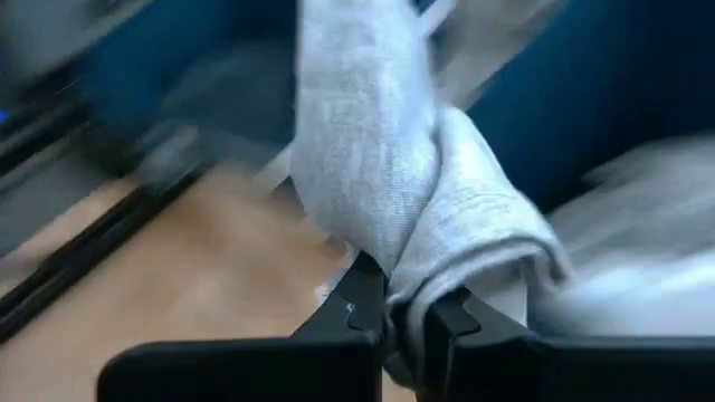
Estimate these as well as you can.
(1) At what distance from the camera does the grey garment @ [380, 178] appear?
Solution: Approx. 10.0 cm
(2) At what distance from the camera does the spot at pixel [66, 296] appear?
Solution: Approx. 58.6 cm
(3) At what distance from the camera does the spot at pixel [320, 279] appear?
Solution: Approx. 48.2 cm
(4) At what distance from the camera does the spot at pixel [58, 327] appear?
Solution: Approx. 55.6 cm
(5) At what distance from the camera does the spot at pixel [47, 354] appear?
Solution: Approx. 53.5 cm
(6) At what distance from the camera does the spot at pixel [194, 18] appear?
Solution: Approx. 56.5 cm
